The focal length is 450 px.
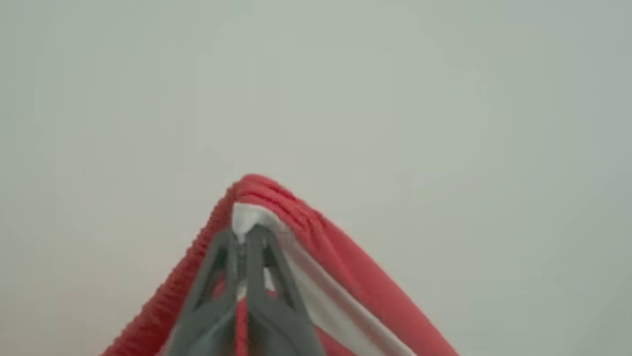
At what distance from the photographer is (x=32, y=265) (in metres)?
0.250

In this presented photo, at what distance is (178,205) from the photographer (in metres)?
0.301

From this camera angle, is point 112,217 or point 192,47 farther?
point 192,47

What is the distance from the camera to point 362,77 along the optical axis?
1.278 ft

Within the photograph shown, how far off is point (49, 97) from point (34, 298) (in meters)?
0.126

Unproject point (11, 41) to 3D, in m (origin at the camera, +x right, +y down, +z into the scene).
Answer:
(-0.169, -0.079, 0.232)

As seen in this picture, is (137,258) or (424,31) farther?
(424,31)

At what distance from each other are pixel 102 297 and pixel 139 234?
0.166 ft

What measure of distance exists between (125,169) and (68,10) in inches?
3.90

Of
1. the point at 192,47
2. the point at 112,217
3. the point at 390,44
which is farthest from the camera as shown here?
the point at 390,44

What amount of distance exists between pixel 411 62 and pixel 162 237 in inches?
10.12

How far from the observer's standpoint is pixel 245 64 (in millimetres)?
333

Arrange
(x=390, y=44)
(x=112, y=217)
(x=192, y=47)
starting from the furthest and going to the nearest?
(x=390, y=44), (x=192, y=47), (x=112, y=217)

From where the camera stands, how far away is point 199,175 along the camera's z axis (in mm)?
311

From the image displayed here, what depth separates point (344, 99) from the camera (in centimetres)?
38.5

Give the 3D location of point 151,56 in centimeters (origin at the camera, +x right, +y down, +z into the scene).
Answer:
(-10.7, -8.0, 28.7)

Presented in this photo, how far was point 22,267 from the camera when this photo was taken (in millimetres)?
246

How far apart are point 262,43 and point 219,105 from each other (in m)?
0.057

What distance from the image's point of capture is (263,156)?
34.7 cm

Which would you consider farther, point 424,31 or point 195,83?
point 424,31

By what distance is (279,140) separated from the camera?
1.170 feet

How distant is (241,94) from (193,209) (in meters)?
0.093

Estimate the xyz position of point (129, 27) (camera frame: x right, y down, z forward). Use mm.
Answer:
(-117, -96, 277)
